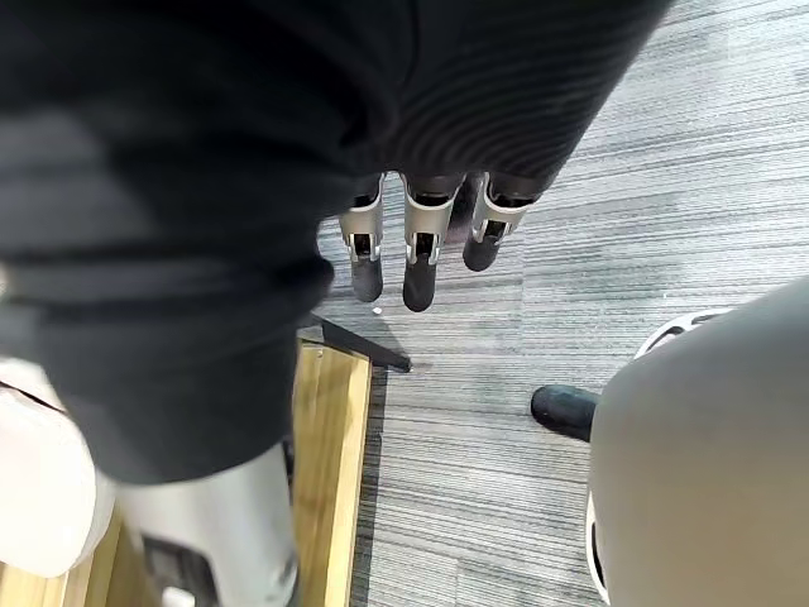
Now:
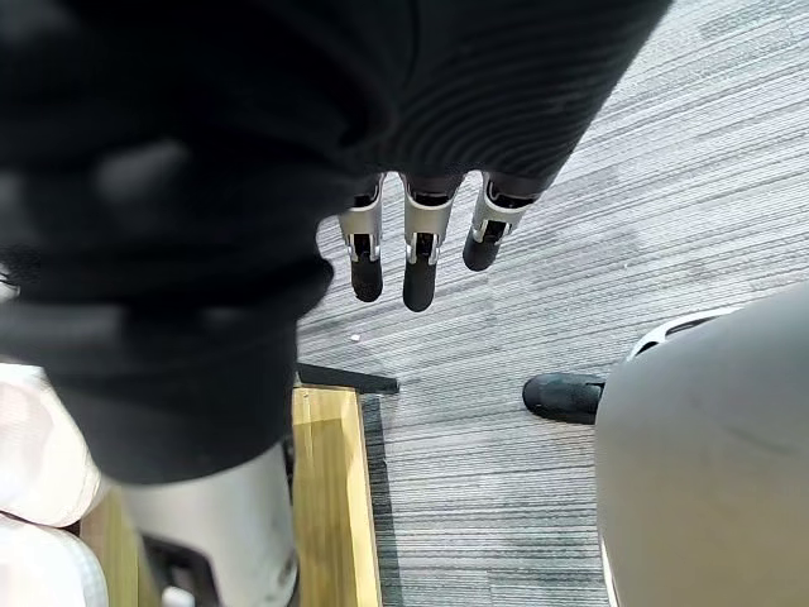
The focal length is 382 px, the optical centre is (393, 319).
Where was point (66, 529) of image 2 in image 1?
hidden
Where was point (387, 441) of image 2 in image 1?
[387, 417]
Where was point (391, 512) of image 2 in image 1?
[376, 485]
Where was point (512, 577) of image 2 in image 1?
[481, 571]
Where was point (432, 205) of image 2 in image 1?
on the gripper
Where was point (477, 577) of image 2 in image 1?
[446, 563]
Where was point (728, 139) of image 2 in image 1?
[799, 191]
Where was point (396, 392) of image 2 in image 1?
[406, 372]
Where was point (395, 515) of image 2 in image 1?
[380, 488]
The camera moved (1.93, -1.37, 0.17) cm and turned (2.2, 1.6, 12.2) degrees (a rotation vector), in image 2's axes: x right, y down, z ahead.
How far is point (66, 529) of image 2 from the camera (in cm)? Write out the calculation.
Same point in image 1: hidden, so can't triangulate
Depth ≈ 22.1 cm
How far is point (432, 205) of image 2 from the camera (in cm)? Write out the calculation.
Same point in image 1: it moves with the camera, so can't triangulate
Depth ≈ 12.3 cm
